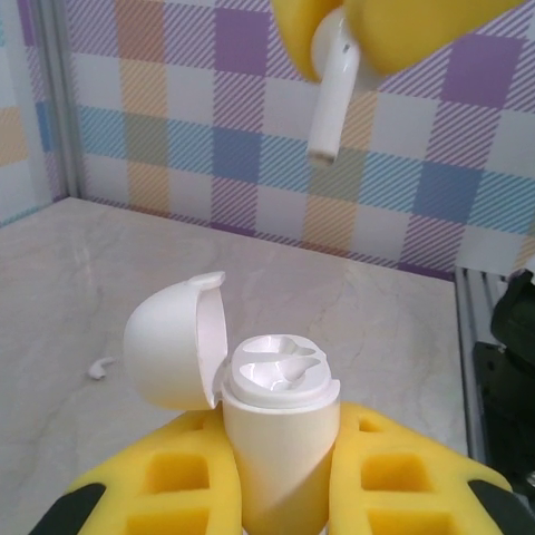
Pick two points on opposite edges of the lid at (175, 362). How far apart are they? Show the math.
Real span ≈ 2.1 cm
Edge pixels: (175, 284), (175, 409)
Span in the image = 409 - 284 = 125 px
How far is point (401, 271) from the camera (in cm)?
69.6
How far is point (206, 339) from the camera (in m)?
0.080
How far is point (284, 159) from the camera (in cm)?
73.4
